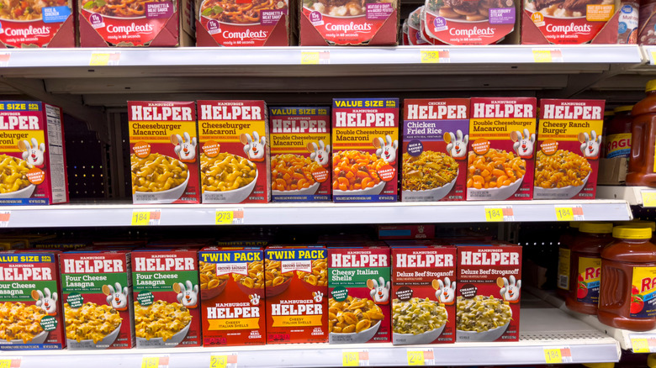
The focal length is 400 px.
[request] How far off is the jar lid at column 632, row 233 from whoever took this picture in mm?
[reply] ~768 millimetres
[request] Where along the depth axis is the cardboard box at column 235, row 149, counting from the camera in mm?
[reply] ~770 millimetres
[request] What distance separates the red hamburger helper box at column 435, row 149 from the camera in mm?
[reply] ~771 millimetres
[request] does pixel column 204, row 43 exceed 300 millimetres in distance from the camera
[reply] yep
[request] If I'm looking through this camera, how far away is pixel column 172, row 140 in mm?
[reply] ~764 millimetres
